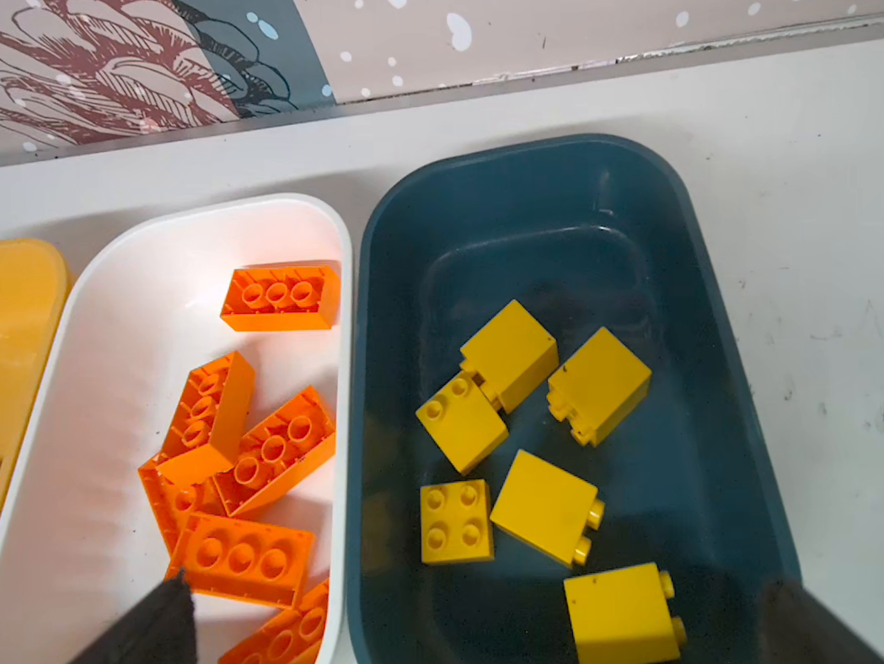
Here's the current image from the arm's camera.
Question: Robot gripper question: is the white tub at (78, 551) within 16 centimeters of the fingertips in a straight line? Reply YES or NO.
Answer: NO.

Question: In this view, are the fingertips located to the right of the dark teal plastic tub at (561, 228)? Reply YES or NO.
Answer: NO.

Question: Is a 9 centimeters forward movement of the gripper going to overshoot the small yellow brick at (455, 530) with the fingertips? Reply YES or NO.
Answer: NO.

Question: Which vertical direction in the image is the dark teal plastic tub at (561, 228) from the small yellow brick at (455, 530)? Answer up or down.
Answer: Up.

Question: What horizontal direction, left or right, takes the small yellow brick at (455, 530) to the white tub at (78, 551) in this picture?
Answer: Left.

